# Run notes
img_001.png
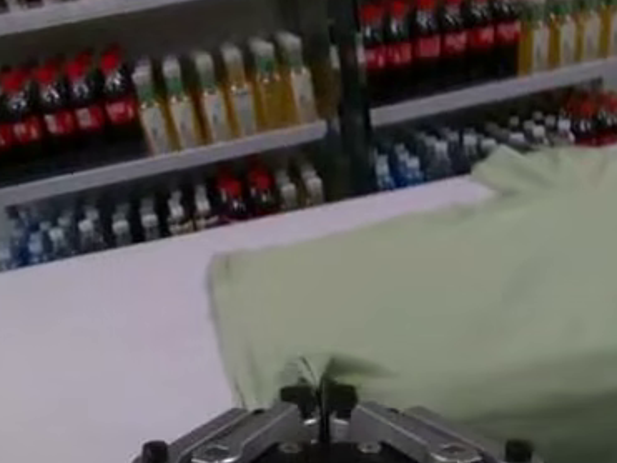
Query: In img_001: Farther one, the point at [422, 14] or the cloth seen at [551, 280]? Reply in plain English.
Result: The point at [422, 14] is more distant.
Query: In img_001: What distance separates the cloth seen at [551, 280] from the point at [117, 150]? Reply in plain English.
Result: About 3.6 feet apart.
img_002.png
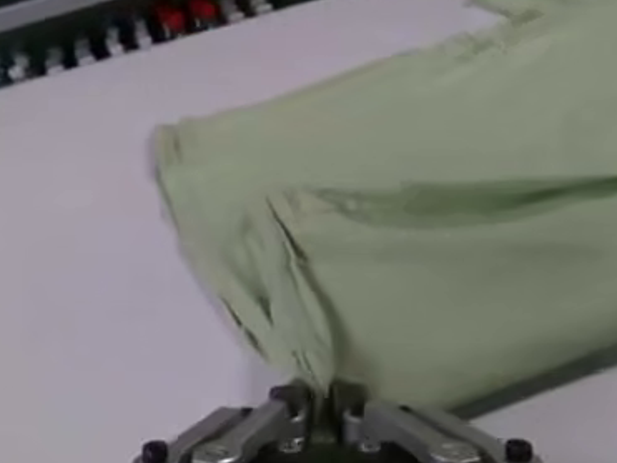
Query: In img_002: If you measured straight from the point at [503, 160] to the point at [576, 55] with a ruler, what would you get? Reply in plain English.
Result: roughly 0.5 feet
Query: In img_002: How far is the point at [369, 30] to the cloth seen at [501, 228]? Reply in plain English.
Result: It's about 1.0 feet.
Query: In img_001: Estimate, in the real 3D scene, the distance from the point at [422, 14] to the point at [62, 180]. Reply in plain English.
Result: Around 3.1 feet.
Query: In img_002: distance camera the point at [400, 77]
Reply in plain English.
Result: Its depth is about 1.4 feet.
